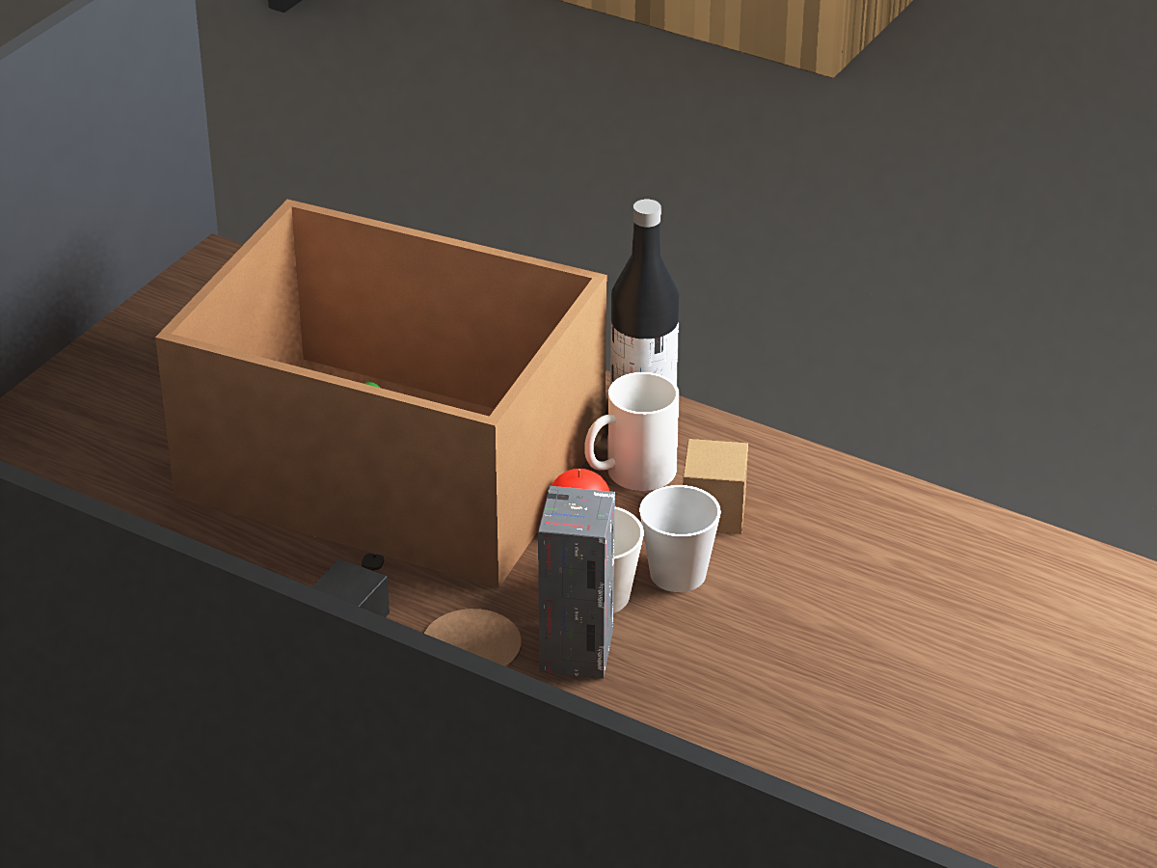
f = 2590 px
Query: distance from camera to the bottle at (644, 304)?
Result: 9 ft.
Query: In this picture, how far from the camera is the cup at (679, 535)?
Result: 9 ft.
Query: Check whether the distance from the camera to the box at (719, 477) exceeds 7 ft. Write 1 for yes and 0 for no.
Result: 1
Query: What distance is there between the cup at (679, 535) and the bottle at (644, 304)?
Result: 1 ft.
Query: Tell me how far into the scene the surface at (444, 542) sits, measured from the camera.
Result: 9 ft.
Query: Compared with the surface at (754, 4), is the surface at (704, 448) closer to the camera? Write 1 for yes and 0 for no.
Result: 1
